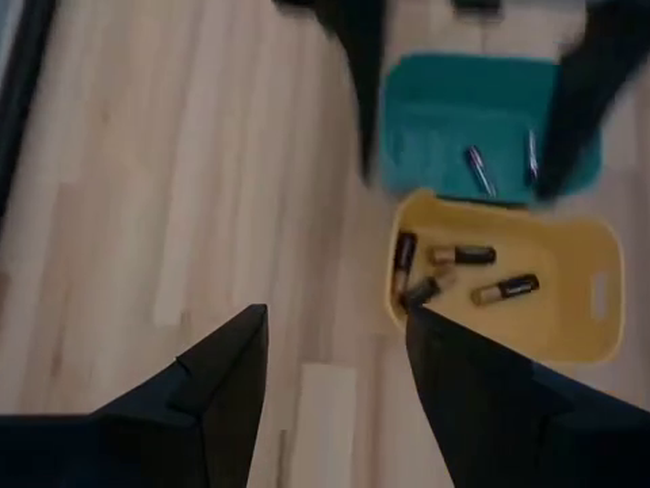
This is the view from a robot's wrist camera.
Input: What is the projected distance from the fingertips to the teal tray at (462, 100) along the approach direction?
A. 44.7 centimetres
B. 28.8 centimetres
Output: B
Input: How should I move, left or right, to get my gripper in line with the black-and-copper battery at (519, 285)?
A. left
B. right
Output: B
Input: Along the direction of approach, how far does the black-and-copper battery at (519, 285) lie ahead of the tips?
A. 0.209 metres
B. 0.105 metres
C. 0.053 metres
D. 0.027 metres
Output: A
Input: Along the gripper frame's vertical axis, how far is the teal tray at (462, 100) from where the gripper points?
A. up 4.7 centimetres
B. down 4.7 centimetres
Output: A
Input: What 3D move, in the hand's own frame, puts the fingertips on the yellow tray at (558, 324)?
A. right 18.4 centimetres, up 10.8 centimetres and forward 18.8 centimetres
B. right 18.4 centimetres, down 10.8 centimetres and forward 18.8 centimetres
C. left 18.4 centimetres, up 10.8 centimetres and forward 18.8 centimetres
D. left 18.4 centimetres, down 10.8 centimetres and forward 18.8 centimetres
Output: B
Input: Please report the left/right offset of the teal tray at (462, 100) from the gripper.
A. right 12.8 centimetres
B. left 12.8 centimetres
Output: A
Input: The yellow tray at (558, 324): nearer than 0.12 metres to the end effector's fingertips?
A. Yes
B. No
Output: B
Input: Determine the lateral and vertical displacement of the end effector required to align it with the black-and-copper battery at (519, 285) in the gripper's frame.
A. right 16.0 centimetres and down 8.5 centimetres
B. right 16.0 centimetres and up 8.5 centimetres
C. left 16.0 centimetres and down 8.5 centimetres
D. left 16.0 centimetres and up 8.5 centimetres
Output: A
